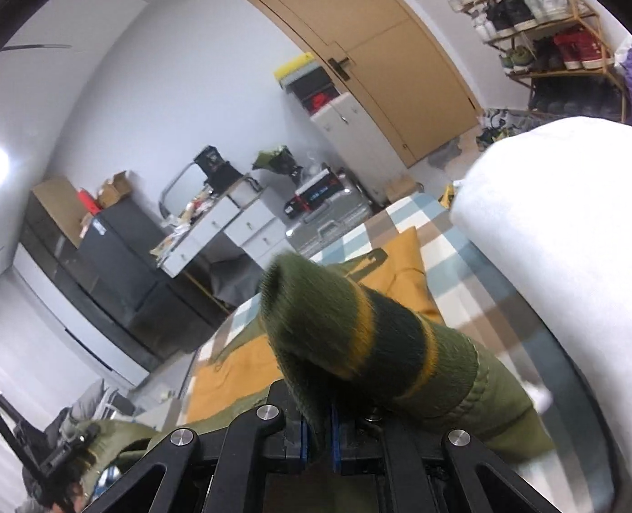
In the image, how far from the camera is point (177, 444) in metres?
0.056

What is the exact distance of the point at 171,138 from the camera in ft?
5.846

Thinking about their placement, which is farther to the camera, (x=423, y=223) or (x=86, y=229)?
(x=86, y=229)

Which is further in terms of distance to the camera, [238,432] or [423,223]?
[423,223]

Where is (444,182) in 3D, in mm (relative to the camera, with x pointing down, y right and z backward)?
(-425, 706, -1398)

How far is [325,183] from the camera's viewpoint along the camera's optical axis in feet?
4.426

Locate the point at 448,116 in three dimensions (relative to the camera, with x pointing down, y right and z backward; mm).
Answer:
(-1058, 958, -1711)

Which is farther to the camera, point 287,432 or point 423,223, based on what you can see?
point 423,223

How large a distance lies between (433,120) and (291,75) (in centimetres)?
106.1

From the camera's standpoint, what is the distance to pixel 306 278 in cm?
6.6

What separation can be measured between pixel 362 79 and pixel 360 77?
0.021 metres

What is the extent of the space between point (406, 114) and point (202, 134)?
1.464 m

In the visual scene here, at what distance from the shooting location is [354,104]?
1.307m

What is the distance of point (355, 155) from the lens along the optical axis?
1.430 m

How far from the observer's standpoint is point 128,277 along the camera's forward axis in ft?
5.804

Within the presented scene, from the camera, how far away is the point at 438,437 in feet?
0.205

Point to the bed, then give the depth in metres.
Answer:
[445, 261], 0.361 metres

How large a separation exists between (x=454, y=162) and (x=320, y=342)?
1777mm
